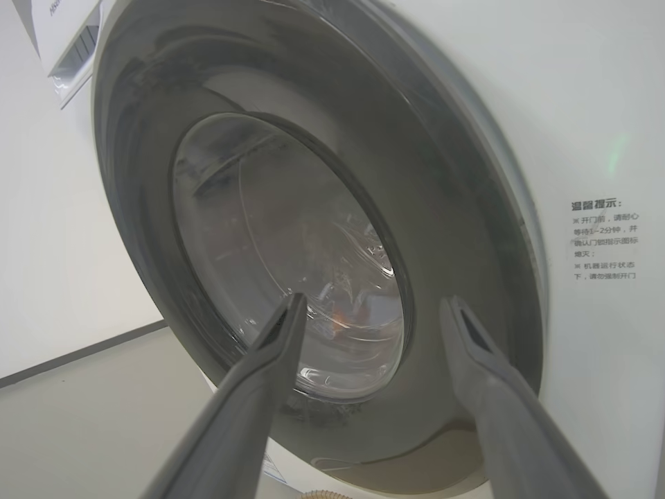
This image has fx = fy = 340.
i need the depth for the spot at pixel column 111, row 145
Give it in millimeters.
340 millimeters

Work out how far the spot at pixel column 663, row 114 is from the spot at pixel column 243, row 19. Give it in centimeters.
20.9 centimeters

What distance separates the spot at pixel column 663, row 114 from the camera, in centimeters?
12.7 centimeters

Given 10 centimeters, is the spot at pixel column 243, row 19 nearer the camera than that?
no

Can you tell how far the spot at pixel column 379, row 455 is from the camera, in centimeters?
29.5 centimeters

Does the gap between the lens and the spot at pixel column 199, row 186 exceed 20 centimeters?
yes

